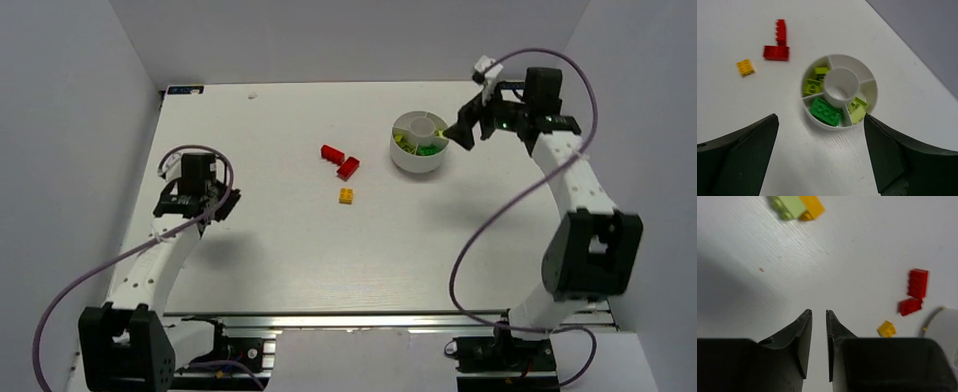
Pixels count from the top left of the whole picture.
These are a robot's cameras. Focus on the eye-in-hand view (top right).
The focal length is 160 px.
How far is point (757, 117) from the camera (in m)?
0.365
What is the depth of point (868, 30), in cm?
46.1
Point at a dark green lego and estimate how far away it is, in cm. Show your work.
Location: (825, 110)
Endpoints: (811, 104), (840, 121)
Size in pixels = sqrt((840 - 811)^2 + (121 - 104)^2) = 34 px
Actual size: about 6.7 cm
Distance from the camera = focal length * actual size / size in pixels = 160 * 6.7 / 34 = 31.5 cm
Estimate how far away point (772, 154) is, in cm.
34.5
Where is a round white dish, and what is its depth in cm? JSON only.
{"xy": [871, 87], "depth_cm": 31.7}
